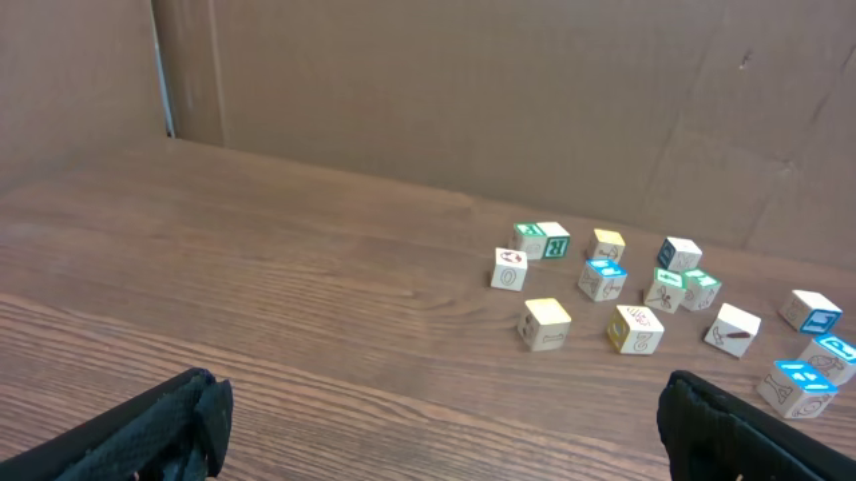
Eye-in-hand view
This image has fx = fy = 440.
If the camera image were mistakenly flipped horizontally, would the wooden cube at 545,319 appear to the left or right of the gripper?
Left.
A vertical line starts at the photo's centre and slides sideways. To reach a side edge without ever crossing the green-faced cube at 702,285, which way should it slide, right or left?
Left.
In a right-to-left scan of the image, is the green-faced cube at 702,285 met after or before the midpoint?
Before.
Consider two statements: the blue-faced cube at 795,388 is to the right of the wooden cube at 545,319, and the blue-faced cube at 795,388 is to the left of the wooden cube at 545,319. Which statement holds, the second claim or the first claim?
The first claim.
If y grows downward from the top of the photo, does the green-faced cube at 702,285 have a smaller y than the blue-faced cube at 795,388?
Yes.
